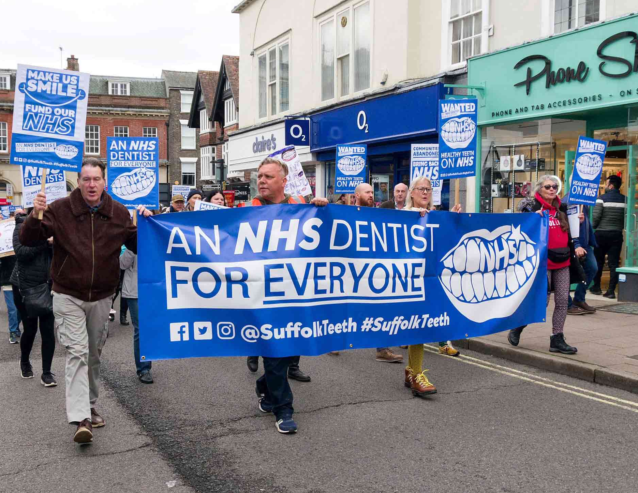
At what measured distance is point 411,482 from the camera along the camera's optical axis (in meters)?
4.21

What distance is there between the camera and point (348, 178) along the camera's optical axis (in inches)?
570

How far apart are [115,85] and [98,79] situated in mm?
1556

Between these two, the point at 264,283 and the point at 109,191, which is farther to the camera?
the point at 109,191

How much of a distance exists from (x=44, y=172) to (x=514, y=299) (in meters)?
4.47

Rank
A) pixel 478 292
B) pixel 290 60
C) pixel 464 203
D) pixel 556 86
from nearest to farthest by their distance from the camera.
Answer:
pixel 478 292
pixel 556 86
pixel 464 203
pixel 290 60

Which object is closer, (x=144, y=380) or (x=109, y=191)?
(x=144, y=380)

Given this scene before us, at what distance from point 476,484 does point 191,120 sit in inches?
2051

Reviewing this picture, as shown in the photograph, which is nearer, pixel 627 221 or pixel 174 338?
pixel 174 338

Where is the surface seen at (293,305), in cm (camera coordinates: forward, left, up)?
(535, 20, -45)

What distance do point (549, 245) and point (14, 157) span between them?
18.3 feet

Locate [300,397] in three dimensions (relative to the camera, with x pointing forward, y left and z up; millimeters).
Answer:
(6275, 161, -1337)

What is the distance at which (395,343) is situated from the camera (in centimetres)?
587

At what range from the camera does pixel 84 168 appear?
5052 mm

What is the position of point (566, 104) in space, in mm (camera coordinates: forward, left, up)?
(12250, -4255, 2435)

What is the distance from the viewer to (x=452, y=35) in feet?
49.5

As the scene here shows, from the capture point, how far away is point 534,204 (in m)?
7.66

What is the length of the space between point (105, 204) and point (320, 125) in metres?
15.3

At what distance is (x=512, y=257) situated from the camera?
6937 mm

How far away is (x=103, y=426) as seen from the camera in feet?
17.6

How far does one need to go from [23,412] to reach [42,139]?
9.49 feet

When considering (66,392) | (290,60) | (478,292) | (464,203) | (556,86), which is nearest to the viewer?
(66,392)

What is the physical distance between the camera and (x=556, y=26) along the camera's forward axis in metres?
12.7
